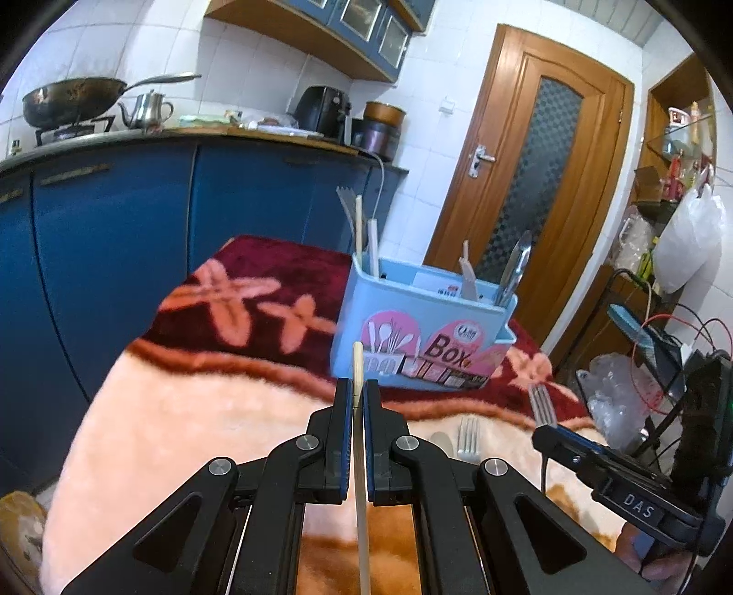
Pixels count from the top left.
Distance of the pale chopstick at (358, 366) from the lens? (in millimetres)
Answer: 138 millimetres
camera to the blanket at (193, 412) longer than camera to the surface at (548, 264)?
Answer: No
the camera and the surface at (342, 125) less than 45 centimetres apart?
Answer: No
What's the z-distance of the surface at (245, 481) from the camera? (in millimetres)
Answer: 66 millimetres
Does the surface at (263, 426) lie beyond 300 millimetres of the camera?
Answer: No
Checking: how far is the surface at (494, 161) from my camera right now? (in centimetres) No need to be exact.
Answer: 115 centimetres
